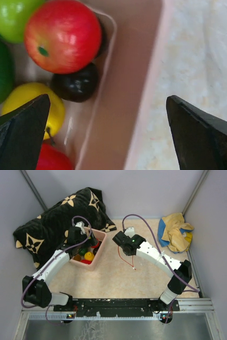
Q: Which is closer to your fingertips, the food near column 52, row 47 or the tub near column 146, row 26?
A: Among the food near column 52, row 47 and the tub near column 146, row 26, the end effector's fingertips are closer to the food.
Q: how far in front of the tool tip is the red apple near column 62, row 34, along the approach
A: Only counting the approach direction, the red apple near column 62, row 34 is forward of the fingertip plane by 0.072m.
Q: Give me the side offset to the red apple near column 62, row 34, measured from the fingertips.
A: Taken left-right from the claw, the red apple near column 62, row 34 is located 0.043m left.
